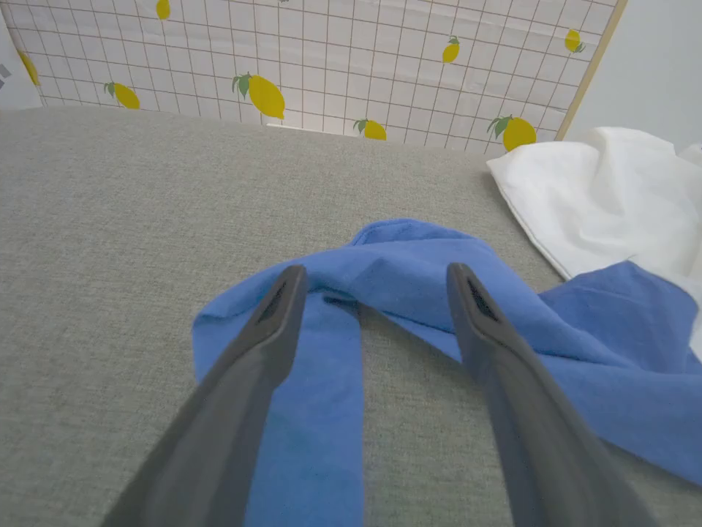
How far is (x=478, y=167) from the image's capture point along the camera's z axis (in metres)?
0.308

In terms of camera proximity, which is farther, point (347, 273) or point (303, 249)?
point (303, 249)

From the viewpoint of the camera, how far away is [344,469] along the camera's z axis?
122 mm

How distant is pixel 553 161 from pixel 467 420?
214mm

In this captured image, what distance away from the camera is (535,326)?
142 mm

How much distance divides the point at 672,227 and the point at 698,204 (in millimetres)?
38

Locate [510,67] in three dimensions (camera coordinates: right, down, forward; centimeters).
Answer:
(32.5, -40.2, 70.2)

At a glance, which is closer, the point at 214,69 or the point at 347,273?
the point at 347,273

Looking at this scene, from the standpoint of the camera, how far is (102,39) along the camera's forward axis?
2.448ft

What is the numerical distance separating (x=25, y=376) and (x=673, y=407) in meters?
0.244

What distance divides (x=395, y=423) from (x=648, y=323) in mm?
113

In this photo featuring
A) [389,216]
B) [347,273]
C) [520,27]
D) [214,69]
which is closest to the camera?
[347,273]

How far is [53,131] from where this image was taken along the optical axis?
295 millimetres

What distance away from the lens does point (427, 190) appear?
0.267 metres

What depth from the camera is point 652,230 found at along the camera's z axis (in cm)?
22.9

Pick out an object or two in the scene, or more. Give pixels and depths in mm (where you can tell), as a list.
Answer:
- blue sleeve (409,255)
- lemon-patterned tile panel (336,58): 730 mm

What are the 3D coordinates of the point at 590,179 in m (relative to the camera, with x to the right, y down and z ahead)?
(0.176, -0.062, 0.253)

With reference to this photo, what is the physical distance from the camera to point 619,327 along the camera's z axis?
146 mm
